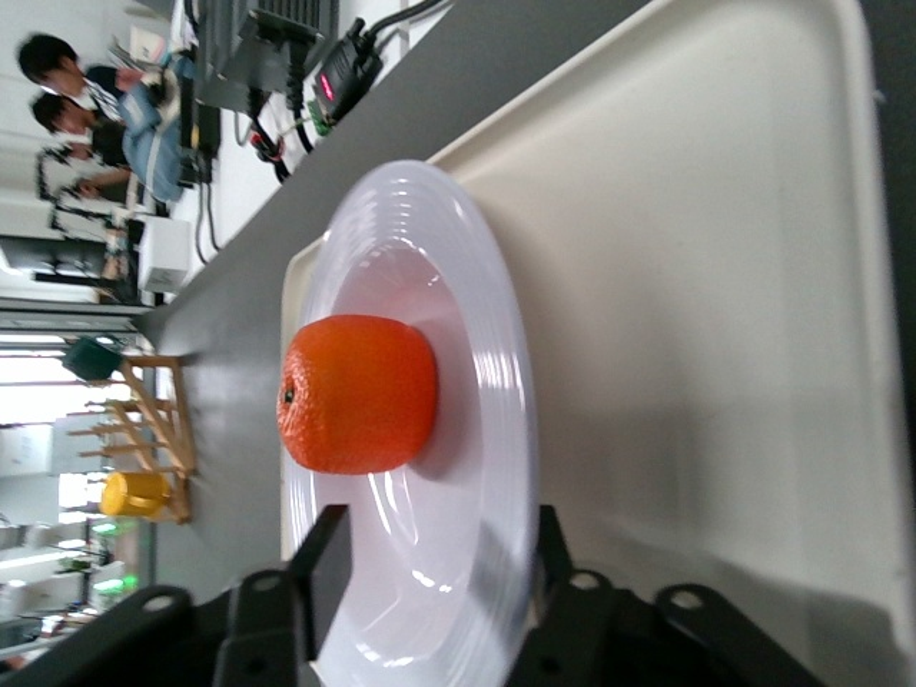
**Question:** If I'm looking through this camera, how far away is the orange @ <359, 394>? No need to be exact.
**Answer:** 212mm

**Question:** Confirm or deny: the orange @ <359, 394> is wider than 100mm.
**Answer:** no

